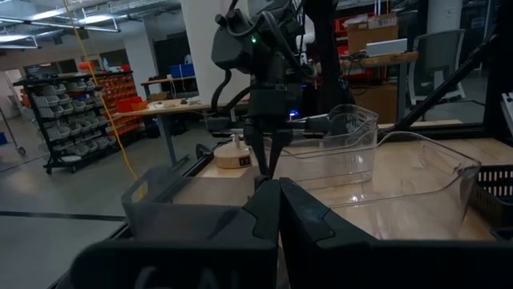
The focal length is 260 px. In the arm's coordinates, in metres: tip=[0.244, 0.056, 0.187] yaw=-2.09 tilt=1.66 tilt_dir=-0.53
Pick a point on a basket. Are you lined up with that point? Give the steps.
Basket: at (492, 196)
Going straight down, the gripper lands: below the image
Gap right in the image ≈ 0.279 m
Gap up in the image ≈ 0.210 m
Image right, in the arm's axes = (cos(yaw), sin(yaw)) = (cos(-2.09), sin(-2.09)) = (-0.496, -0.868)
Image up, in the arm's axes = (-sin(yaw), cos(yaw)) = (0.868, -0.496)
Move = gap right × image right + gap up × image up = 0.279 × (-0.496, -0.868) + 0.210 × (0.868, -0.496) = (0.044, -0.346) m
New position = tip + move = (0.244, 0.056) + (0.044, -0.346) = (0.288, -0.290) m
Length of the move = √(0.044² + (-0.346)²) = 0.349 m
Lined up (within 0.02 m)? 0.349 ≥ 0.02, so no
